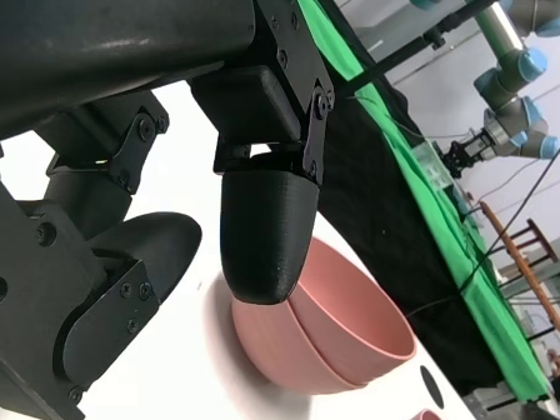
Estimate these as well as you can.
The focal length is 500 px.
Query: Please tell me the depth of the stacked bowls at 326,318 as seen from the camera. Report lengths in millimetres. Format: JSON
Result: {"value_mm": 278}
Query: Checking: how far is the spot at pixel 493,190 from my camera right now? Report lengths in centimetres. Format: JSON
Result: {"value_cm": 225.2}
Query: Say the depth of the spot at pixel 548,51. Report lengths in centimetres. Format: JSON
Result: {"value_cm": 212.1}
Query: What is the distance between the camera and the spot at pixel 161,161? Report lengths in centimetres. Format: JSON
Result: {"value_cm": 34.2}
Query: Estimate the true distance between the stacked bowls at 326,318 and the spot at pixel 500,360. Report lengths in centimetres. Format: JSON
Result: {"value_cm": 101.2}
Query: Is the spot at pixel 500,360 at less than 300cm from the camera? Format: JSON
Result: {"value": true}
